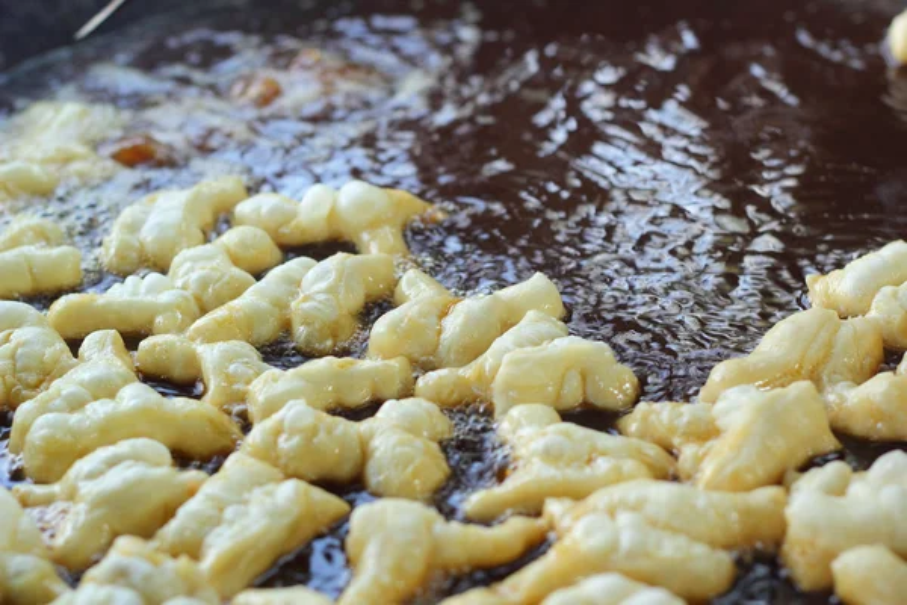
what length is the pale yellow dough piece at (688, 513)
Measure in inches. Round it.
Probably 3 in.
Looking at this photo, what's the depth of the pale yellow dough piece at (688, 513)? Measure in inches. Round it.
It's 22 in away.
